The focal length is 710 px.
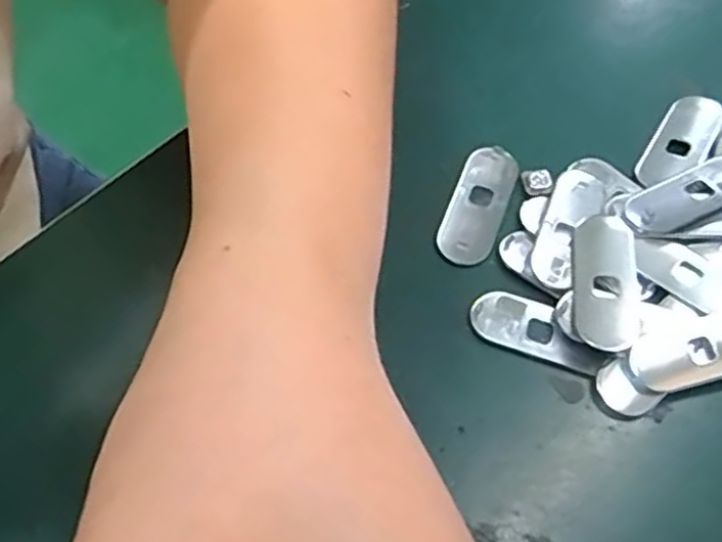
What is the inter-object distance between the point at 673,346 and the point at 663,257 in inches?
1.33

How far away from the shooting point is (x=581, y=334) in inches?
8.70

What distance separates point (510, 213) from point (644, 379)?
0.070 metres

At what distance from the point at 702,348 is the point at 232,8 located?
6.72 inches

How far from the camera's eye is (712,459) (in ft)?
0.682

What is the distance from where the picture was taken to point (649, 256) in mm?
236

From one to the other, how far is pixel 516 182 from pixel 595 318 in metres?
0.058

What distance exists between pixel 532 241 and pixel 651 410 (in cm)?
6.6

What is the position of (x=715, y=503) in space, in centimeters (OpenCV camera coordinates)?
(10.0, 6.6, 20.1)

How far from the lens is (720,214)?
0.241 metres

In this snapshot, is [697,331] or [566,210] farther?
[566,210]

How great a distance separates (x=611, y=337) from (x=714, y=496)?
0.171ft

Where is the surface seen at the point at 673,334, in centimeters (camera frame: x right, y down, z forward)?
(9.6, 2.0, 21.8)

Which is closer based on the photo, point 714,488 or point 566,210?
point 714,488

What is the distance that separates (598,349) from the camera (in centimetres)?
21.8

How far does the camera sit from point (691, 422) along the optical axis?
0.701 feet

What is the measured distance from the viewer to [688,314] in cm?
22.3

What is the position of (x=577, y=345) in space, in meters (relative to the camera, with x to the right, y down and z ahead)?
(0.068, 0.023, 0.221)

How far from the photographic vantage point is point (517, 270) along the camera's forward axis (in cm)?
23.5

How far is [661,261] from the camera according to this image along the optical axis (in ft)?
0.769
